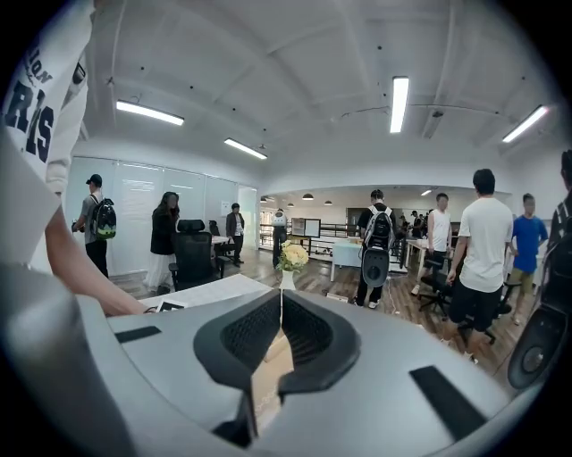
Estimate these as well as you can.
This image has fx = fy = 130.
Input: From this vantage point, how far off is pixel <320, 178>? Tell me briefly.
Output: Close to 3.60 m.
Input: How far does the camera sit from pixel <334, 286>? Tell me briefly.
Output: Around 2.26 m.
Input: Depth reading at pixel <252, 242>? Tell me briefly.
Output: I'd estimate 4.72 m.
